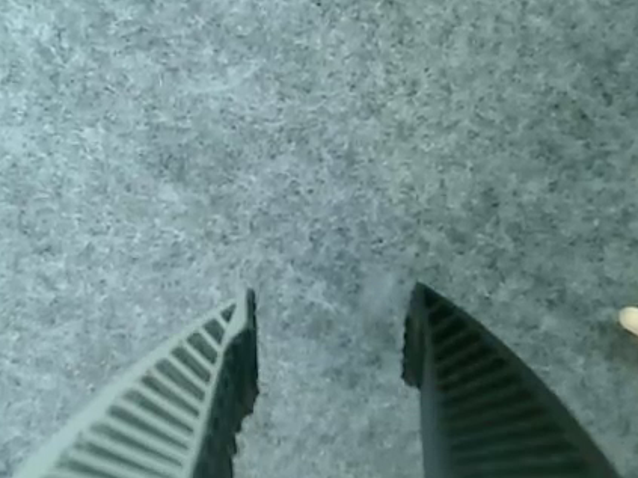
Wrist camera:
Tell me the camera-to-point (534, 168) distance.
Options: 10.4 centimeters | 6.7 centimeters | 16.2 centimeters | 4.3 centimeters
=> 16.2 centimeters
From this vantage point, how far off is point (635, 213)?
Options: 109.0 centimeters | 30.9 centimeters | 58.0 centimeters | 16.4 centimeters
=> 16.4 centimeters
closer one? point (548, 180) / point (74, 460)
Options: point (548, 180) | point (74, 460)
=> point (74, 460)
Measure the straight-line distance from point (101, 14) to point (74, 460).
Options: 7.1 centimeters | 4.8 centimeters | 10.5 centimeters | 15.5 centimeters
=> 10.5 centimeters
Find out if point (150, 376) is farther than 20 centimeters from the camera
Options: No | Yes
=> No
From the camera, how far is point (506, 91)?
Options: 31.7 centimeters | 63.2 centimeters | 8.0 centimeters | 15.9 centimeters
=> 15.9 centimeters
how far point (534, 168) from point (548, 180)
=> 0.4 centimeters
